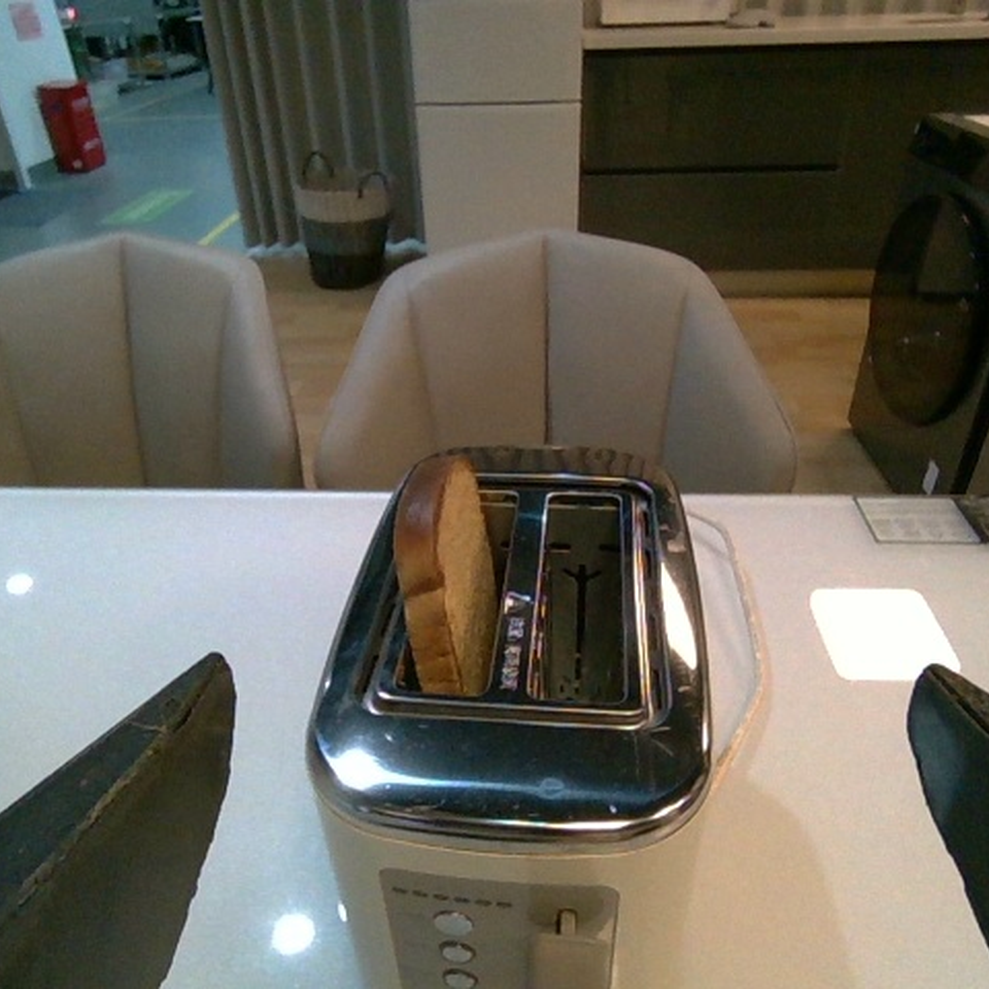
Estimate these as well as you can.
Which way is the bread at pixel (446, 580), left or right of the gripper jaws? left
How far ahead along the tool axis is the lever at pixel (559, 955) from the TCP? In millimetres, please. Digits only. 90
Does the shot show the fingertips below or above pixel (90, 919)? above
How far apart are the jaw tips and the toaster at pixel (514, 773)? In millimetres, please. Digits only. 191
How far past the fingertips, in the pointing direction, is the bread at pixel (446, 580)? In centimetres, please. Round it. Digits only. 20
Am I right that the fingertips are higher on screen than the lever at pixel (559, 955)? yes
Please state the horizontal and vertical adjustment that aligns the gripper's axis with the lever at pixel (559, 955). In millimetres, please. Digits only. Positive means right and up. 11, -205
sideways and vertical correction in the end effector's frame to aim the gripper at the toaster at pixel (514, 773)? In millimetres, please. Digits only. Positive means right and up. -5, -149
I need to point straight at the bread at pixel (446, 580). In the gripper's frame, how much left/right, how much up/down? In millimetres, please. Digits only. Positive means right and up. -32, -124
